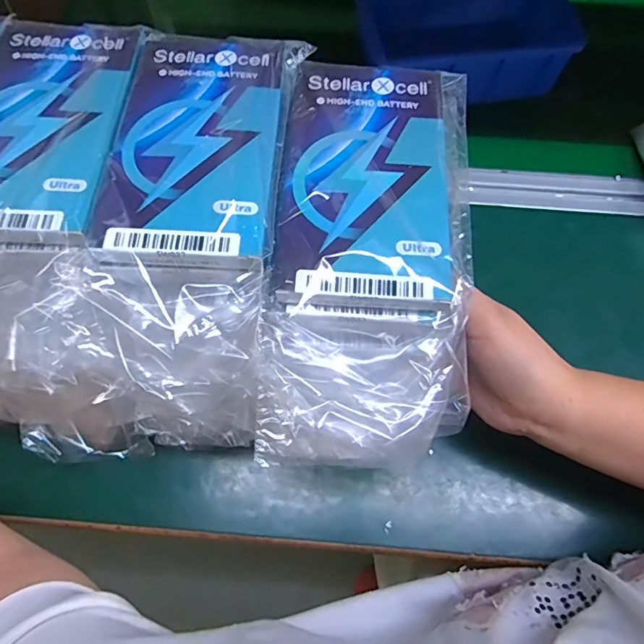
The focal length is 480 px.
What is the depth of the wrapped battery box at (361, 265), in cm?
22.4
